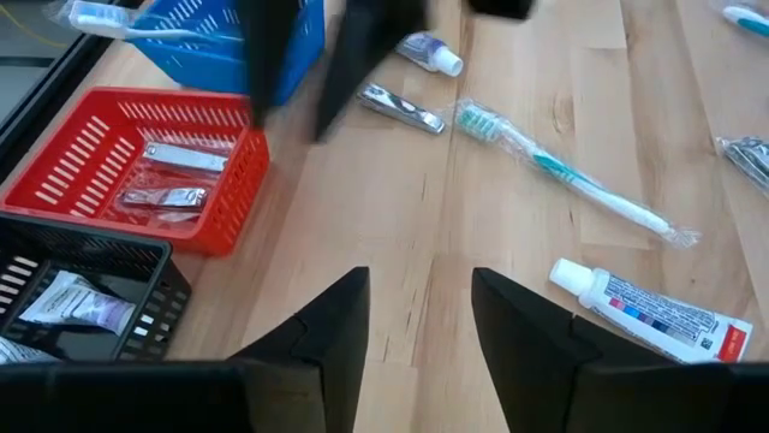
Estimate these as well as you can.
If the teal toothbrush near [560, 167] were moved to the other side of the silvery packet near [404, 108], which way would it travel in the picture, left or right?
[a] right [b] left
b
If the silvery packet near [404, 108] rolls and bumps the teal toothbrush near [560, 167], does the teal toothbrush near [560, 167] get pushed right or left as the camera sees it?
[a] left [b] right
b
